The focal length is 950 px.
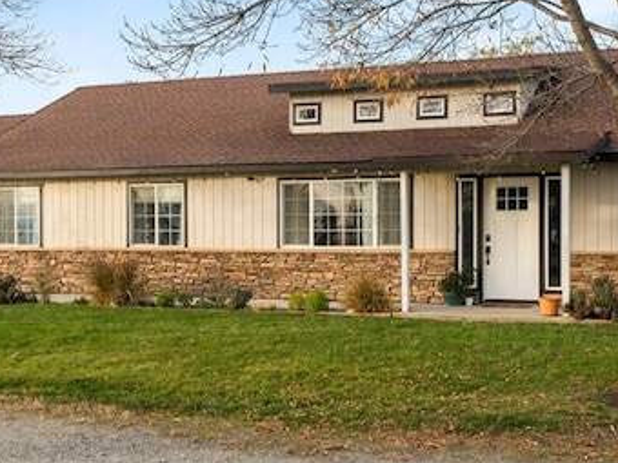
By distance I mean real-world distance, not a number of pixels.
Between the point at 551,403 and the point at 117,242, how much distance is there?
12.9 m

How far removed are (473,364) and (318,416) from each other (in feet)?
9.33

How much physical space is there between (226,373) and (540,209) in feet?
26.5

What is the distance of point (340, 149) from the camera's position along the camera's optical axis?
17.4 m

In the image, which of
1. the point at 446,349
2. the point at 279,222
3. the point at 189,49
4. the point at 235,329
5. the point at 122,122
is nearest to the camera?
the point at 189,49

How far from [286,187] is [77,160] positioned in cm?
461

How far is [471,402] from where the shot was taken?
842 cm

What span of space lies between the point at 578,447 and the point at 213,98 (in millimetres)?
16584

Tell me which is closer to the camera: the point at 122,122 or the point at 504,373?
the point at 504,373

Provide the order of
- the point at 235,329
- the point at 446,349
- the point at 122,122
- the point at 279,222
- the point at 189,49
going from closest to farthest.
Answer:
the point at 189,49 → the point at 446,349 → the point at 235,329 → the point at 279,222 → the point at 122,122

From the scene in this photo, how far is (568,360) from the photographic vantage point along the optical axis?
10.4 meters

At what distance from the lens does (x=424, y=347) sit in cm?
1147

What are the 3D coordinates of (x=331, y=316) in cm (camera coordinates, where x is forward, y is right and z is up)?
(1517, 36, -136)

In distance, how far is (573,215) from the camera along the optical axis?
16.0 meters

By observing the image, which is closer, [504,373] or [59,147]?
[504,373]

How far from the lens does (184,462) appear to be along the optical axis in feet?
21.5

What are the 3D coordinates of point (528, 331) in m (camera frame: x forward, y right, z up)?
(12.80, 2.97, -1.36)

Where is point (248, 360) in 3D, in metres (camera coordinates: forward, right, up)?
(10.84, -0.69, -1.46)

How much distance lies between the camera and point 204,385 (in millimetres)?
9489

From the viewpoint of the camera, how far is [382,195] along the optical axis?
56.9ft

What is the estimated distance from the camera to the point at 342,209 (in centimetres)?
1759

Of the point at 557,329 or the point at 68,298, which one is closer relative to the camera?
the point at 557,329

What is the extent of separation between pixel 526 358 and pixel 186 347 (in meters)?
4.13
